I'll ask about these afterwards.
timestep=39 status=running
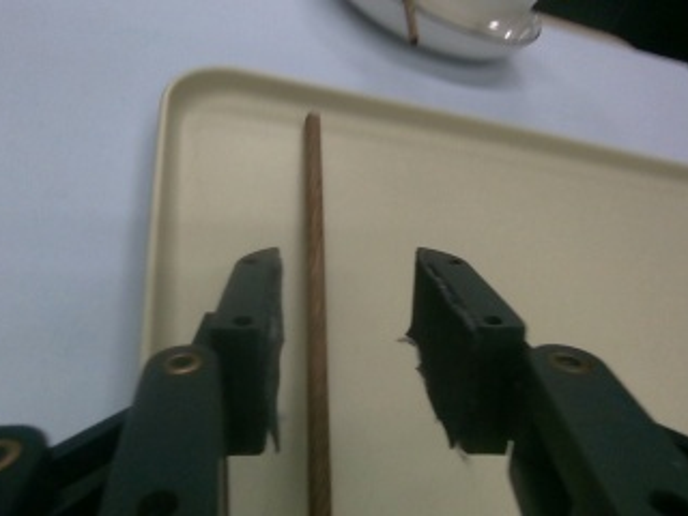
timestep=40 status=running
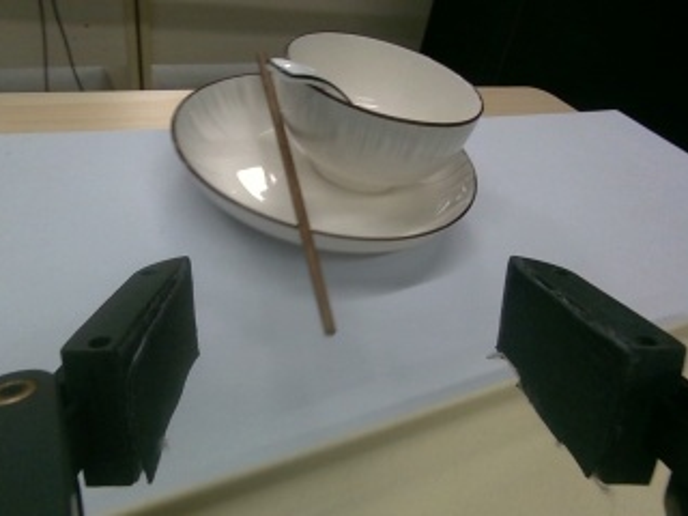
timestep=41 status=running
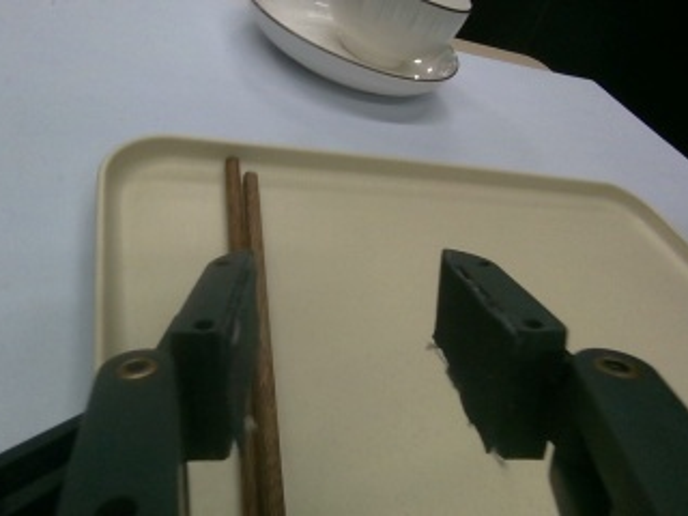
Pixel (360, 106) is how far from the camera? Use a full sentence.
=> In this image, the depth of pixel (360, 106) is roughly 13.6 inches.
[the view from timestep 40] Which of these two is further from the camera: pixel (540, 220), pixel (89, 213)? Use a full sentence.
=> Measured from the camera, the farther of pixel (540, 220) and pixel (89, 213) is pixel (540, 220).
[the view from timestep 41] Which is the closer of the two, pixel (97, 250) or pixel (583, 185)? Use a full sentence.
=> Pixel (97, 250) and pixel (583, 185) differ in depth, and the closer of them is pixel (97, 250).
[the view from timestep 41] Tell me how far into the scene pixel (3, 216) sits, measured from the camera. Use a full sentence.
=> In camera coordinates, pixel (3, 216) has a depth of 6.7 inches.
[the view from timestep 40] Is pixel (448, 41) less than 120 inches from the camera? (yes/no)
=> yes
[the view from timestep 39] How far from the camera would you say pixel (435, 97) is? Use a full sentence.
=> The distance between the camera and pixel (435, 97) comes out to 11.9 inches.
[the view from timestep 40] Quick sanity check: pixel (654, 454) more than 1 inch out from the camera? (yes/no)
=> yes
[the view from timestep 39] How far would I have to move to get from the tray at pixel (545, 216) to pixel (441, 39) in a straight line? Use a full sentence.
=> A straight line from the tray at pixel (545, 216) to pixel (441, 39) would be 5.5 inches long.
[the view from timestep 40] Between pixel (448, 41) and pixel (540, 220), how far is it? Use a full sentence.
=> In the real scene, pixel (540, 220) and pixel (448, 41) are separated by 50.4 inches, point to point.
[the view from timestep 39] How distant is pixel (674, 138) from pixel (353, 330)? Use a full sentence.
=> From pixel (353, 330) to pixel (674, 138) it is 15.2 inches.
